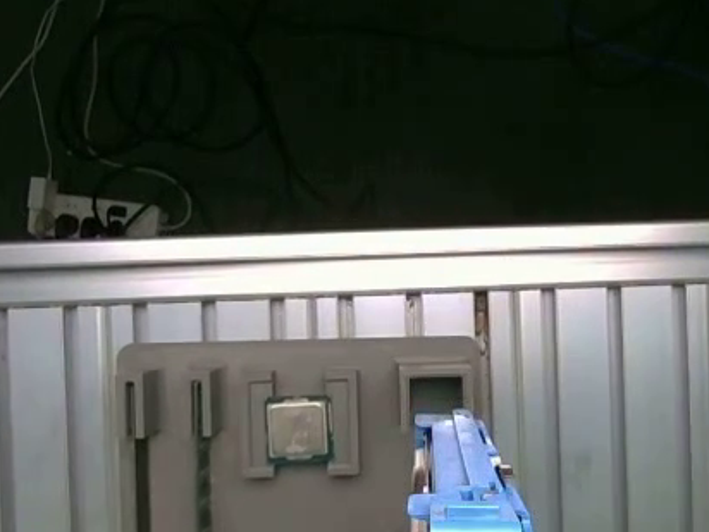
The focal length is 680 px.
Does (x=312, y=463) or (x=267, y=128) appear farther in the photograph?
(x=267, y=128)

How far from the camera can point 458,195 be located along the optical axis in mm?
1230

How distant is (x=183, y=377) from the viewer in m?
0.40

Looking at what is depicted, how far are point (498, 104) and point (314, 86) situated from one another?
334mm

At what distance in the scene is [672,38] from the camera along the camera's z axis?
121.7 cm

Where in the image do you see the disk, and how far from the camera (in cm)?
(465,469), 17.1 cm

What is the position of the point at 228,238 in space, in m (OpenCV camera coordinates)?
(-0.073, -0.016, 0.408)

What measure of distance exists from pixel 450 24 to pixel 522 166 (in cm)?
28.7

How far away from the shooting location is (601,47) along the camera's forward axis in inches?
48.18

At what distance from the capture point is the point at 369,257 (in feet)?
1.32

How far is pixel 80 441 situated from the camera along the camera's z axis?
1.338ft

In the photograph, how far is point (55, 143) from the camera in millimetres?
1294

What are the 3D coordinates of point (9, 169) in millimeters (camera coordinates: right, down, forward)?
(-616, -172, 1299)

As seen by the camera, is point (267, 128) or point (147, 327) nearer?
point (147, 327)

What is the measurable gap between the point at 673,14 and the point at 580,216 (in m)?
0.41

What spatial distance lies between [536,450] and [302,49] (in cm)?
102.3

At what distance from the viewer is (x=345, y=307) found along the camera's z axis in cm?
40.3

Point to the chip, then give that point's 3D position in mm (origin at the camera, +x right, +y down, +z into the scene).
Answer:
[296, 429], at (-32, 91, 380)

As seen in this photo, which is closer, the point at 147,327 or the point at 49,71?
the point at 147,327
